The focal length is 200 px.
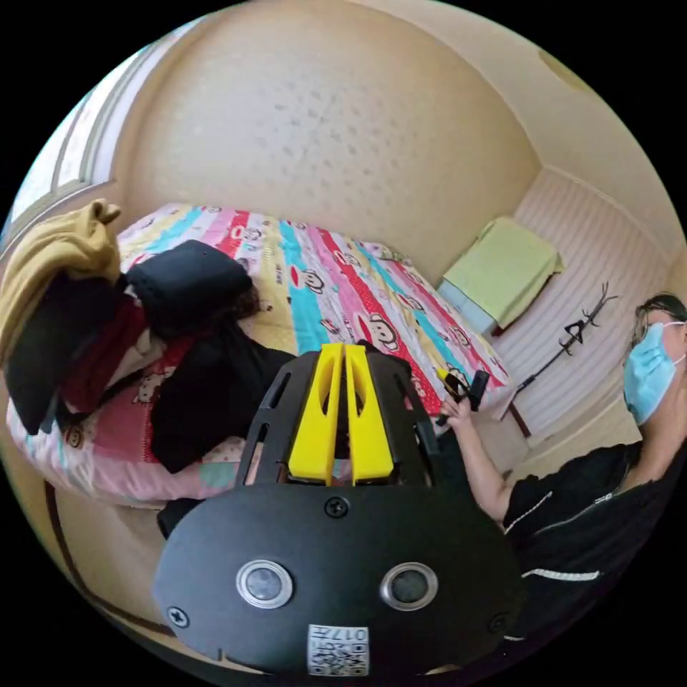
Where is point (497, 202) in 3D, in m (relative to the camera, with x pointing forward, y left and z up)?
(1.632, -1.872, 1.816)

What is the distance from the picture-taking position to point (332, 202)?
56.54 inches

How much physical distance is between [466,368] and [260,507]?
110.8 cm

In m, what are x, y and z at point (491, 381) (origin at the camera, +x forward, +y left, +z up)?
(0.930, -0.801, -0.171)

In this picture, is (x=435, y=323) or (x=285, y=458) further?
(x=435, y=323)

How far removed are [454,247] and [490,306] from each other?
0.84 metres

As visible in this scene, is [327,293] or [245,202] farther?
[245,202]

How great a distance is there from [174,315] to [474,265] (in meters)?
2.76

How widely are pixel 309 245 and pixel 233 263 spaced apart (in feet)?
3.03

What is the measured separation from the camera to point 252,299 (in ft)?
1.89

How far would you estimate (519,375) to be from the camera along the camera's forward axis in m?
1.95

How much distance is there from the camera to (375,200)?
1502 millimetres

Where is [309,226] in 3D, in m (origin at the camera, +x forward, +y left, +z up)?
(1.512, 0.301, 1.050)

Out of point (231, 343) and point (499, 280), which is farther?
point (499, 280)

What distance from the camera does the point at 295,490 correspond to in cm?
5.0

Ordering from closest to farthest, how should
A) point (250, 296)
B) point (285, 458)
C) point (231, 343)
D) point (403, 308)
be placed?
point (285, 458) < point (231, 343) < point (250, 296) < point (403, 308)

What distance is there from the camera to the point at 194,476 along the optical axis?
265 mm

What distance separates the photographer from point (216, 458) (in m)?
0.31

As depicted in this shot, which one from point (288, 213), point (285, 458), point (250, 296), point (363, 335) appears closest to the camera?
point (285, 458)

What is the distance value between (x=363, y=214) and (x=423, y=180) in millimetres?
685

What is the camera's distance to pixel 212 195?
41.75 inches

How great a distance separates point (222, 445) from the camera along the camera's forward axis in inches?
12.91

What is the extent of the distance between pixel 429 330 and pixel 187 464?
114.3 centimetres
